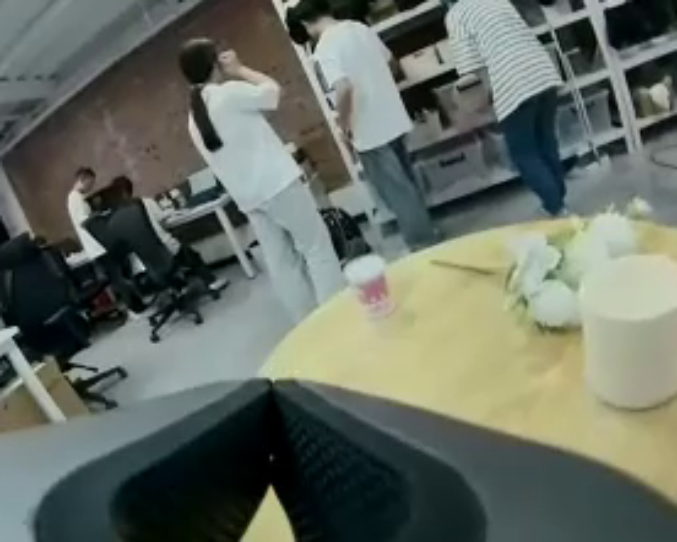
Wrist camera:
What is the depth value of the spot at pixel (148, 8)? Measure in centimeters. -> 269.9
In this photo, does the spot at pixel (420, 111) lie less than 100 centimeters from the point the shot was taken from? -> no
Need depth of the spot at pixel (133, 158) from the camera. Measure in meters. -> 3.461
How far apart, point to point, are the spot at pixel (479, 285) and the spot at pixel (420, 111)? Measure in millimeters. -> 2241
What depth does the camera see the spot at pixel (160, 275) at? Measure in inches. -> 96.9
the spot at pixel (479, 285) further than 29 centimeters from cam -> yes
